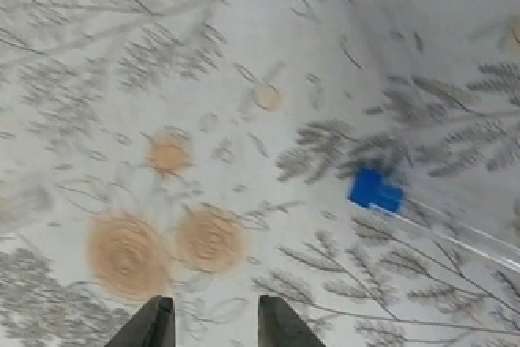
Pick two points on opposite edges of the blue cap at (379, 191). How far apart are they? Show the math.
Physical size ≈ 1.7 cm
Opposite edges: (354, 183), (402, 199)
Size in pixels = √((402 − 354)² + (199 − 183)²) = 51 px
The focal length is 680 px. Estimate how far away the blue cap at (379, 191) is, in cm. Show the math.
Distance from the camera = focal length × physical size ÷ size in pixels = 680 × 1.7 ÷ 51 = 22.7 cm
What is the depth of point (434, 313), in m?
0.246
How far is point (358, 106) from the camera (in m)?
0.232
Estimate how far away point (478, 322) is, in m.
0.241
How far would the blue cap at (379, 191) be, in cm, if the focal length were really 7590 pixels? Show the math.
Distance from the camera = focal length × physical size ÷ size in pixels = 7590 × 1.7 ÷ 51 = 253.0 cm
